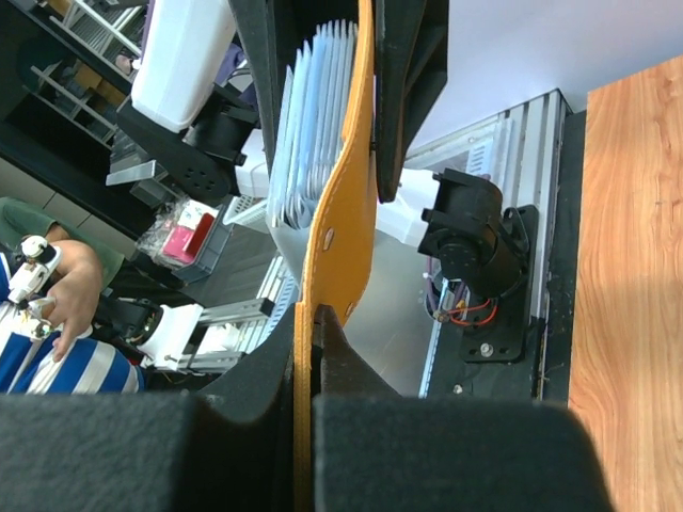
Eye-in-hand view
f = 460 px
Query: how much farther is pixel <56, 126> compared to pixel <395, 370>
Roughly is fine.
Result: 338 centimeters
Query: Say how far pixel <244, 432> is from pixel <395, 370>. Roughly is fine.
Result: 54 centimeters
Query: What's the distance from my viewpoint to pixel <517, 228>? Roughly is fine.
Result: 53 centimeters
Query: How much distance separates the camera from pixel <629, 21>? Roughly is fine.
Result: 54 centimeters
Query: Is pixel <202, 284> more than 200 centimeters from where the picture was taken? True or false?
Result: true
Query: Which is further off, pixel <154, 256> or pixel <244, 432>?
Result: pixel <154, 256>
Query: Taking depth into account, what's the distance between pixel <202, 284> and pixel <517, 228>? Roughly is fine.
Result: 331 centimeters
